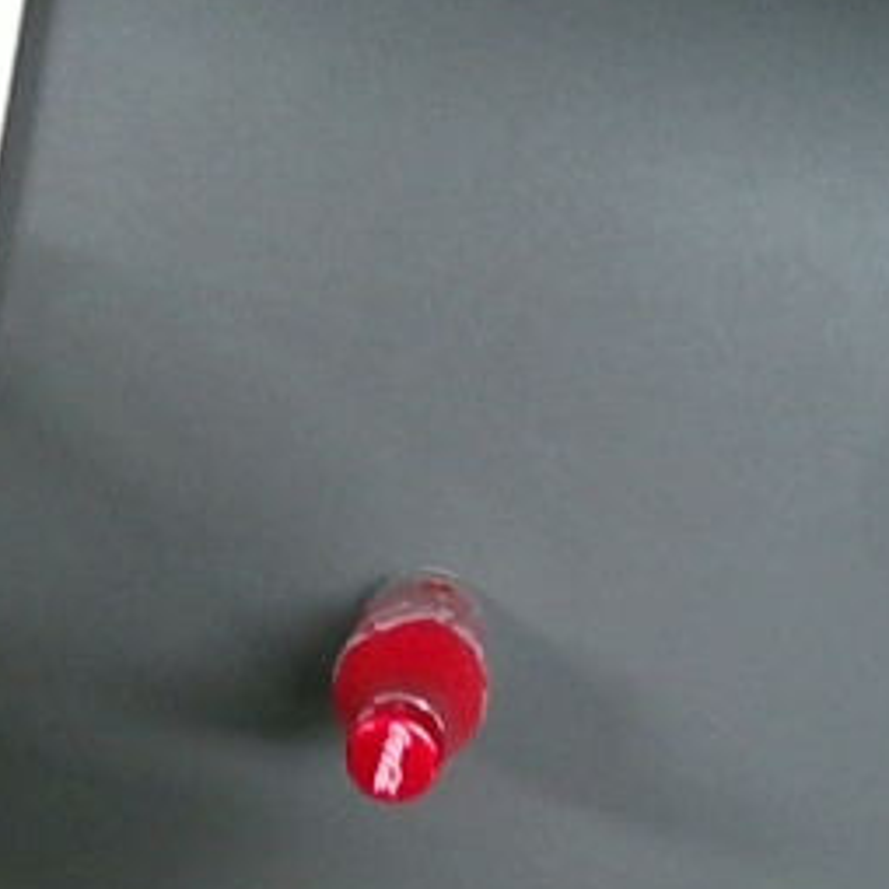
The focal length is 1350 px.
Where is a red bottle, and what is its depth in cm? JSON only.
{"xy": [411, 670], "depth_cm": 42.5}
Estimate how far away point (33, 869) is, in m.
0.599
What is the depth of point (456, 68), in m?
0.529
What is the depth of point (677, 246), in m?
0.535
